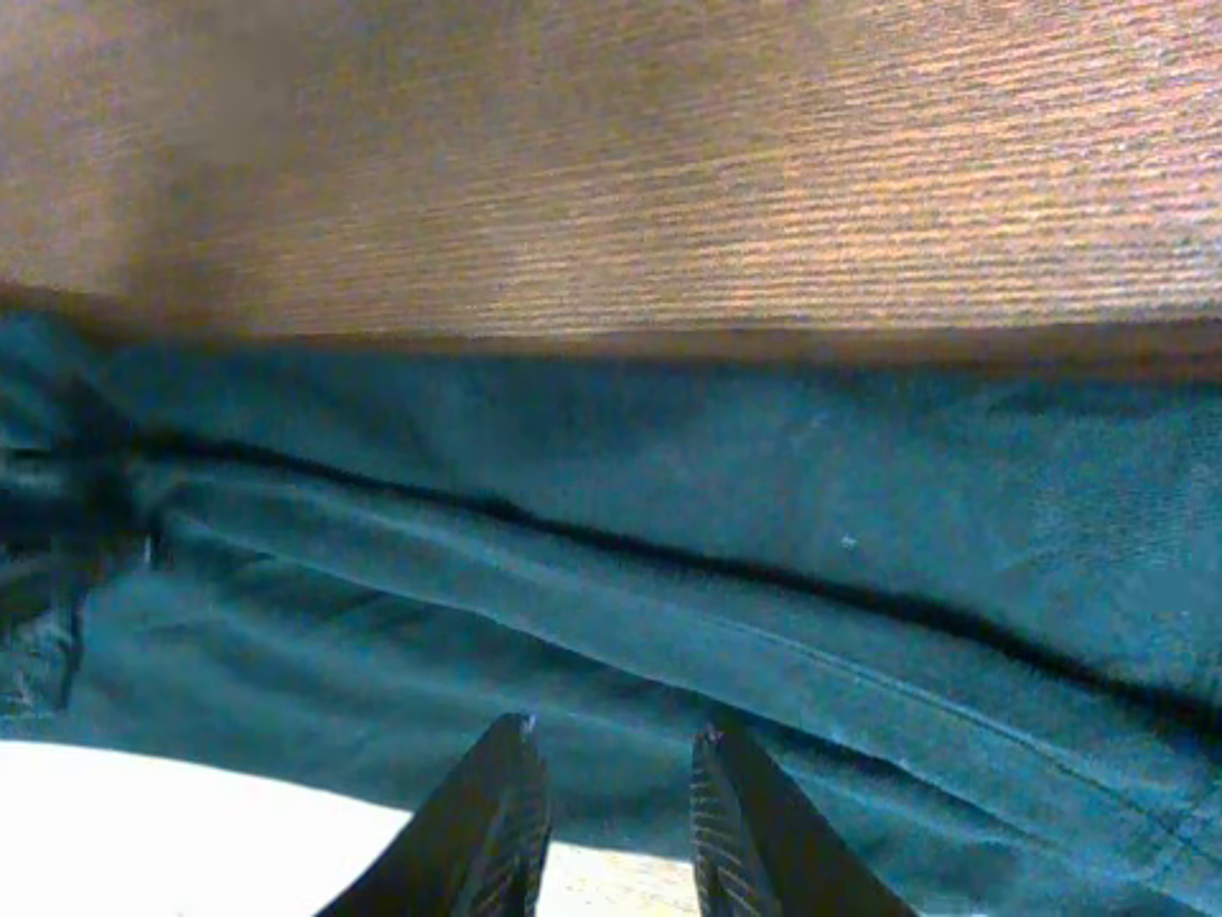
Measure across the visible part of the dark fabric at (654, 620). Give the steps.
True span ≈ 12.6 cm
Edge pixels: (640, 848), (671, 368)
Span in pixels = √((671 − 640)² + (848 − 368)²) = 481 px
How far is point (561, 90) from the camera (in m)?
0.200
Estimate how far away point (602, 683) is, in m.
0.215
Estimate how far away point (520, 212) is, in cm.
21.0
